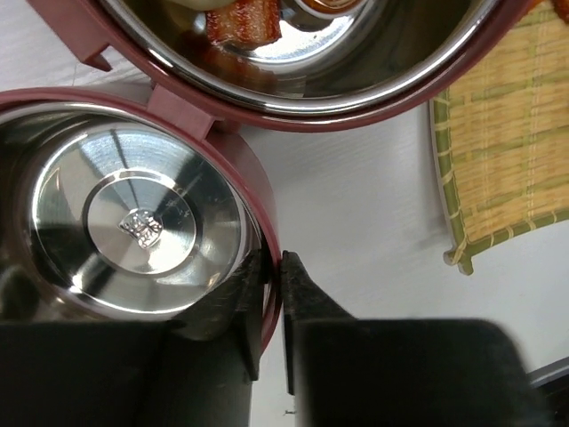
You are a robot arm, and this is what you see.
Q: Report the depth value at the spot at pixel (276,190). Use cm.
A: 20.3 cm.
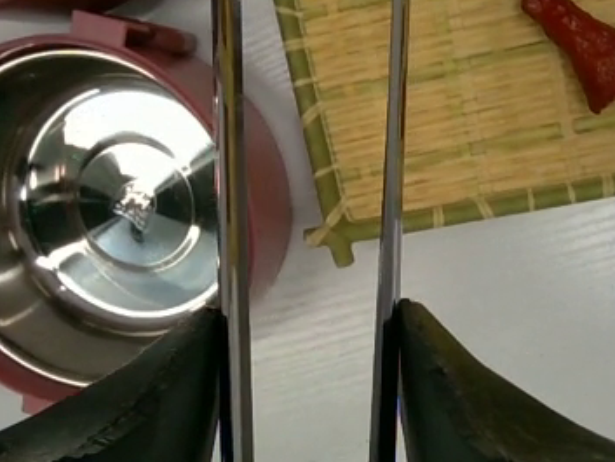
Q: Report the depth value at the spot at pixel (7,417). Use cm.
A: 36.4 cm.
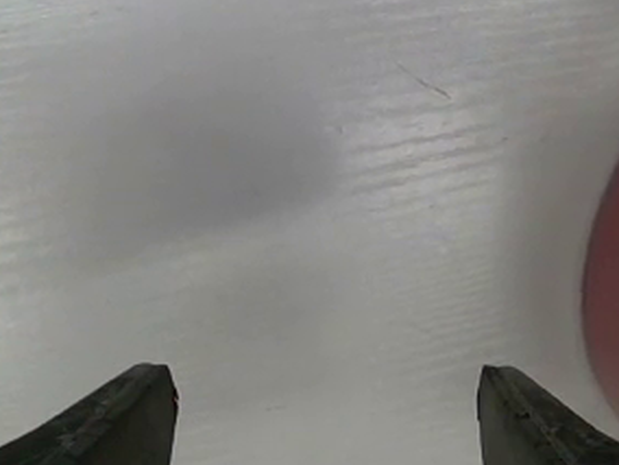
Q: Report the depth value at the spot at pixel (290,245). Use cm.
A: 20.1 cm.
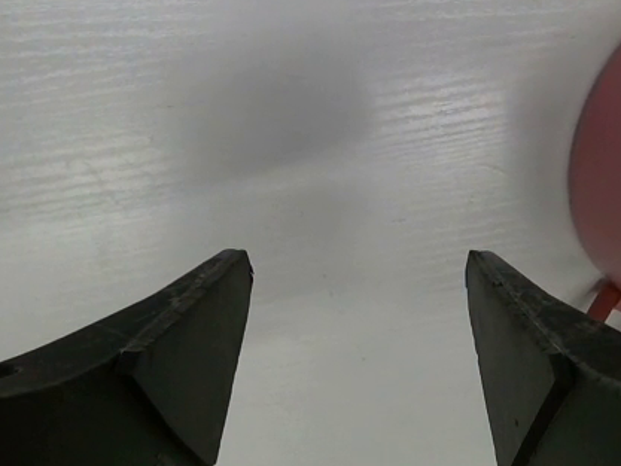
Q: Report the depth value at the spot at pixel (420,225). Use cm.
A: 21.3 cm.
